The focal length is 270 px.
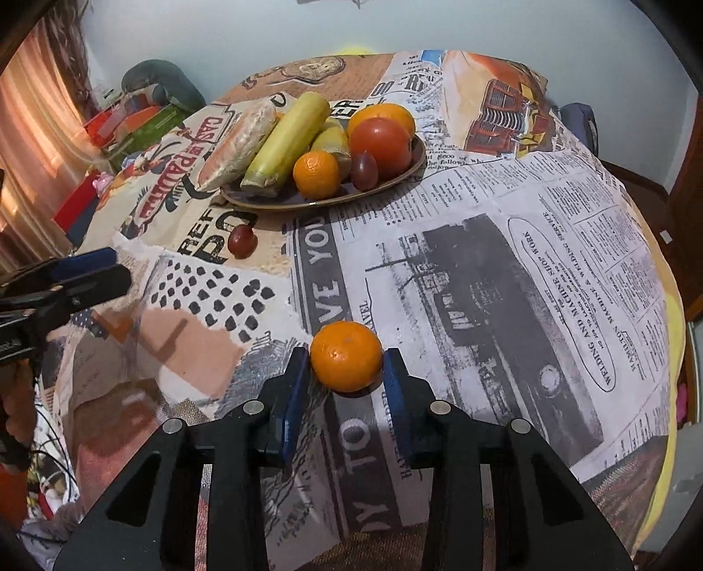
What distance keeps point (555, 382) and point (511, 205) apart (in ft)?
0.431

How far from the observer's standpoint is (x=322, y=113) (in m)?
0.202

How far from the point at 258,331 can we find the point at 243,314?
18mm

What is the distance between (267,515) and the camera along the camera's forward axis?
9.1 cm

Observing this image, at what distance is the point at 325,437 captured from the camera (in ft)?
0.382

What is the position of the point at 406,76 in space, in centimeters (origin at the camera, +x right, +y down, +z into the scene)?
(10.4, -35.5, 33.6)

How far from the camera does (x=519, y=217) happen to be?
0.162m

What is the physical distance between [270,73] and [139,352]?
0.559m

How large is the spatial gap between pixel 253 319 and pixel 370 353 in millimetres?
77

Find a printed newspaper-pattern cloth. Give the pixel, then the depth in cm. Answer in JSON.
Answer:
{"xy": [505, 246], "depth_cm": 15.4}

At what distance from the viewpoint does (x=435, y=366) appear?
125 millimetres

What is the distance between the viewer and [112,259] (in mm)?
152

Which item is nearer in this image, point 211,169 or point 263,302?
point 263,302

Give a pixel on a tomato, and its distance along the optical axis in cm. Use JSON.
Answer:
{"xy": [380, 140], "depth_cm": 17.0}

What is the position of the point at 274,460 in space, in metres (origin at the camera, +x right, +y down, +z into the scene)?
(-0.020, 0.049, 0.065)

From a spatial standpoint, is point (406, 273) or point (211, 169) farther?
point (211, 169)

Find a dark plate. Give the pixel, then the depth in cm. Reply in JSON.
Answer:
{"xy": [386, 178], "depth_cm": 19.2}

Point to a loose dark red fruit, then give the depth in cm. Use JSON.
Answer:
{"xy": [242, 241], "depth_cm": 18.8}

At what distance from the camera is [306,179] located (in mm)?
174

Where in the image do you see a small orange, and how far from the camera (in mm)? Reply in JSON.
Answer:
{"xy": [346, 361], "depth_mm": 112}

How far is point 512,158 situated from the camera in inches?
7.83

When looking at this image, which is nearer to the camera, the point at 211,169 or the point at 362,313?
the point at 362,313
